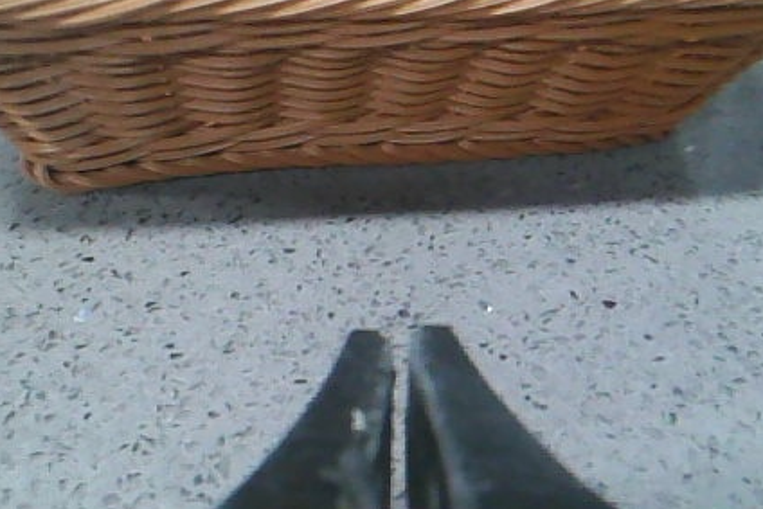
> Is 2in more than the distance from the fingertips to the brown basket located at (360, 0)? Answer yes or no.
No
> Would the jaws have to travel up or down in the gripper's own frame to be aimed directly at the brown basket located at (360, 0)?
Up
